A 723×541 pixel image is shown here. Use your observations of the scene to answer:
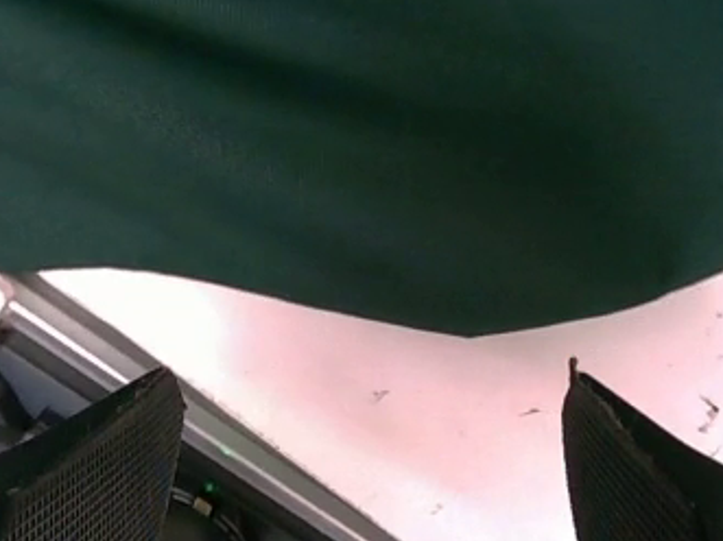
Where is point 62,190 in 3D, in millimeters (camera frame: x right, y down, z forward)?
(-91, -24, 266)

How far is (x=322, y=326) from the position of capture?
277 millimetres

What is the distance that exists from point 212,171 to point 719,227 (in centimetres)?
13.9

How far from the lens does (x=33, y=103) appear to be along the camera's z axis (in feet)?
0.79

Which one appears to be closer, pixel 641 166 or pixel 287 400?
pixel 641 166

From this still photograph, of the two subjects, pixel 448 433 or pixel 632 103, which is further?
pixel 448 433

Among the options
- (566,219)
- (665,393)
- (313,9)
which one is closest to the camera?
(313,9)

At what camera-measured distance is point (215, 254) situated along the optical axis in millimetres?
270

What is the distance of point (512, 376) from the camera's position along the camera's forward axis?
0.27m

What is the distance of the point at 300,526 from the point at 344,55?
0.20m

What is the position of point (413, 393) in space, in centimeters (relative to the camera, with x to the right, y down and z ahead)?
(1.8, 4.1, 28.4)

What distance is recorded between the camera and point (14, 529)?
88 millimetres

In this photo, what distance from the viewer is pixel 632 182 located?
0.732 ft

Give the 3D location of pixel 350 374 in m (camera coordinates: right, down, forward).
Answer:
(-0.003, 0.035, 0.286)

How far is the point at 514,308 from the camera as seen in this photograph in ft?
0.83

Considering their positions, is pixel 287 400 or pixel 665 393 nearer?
pixel 665 393

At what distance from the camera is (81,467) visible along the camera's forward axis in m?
0.10

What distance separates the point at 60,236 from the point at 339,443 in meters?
0.12

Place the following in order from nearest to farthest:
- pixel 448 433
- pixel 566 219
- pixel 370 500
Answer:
1. pixel 566 219
2. pixel 448 433
3. pixel 370 500

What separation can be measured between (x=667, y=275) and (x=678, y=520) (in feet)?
0.54

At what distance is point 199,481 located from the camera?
1.063ft

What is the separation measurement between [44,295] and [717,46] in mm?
225

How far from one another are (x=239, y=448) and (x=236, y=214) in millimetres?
105
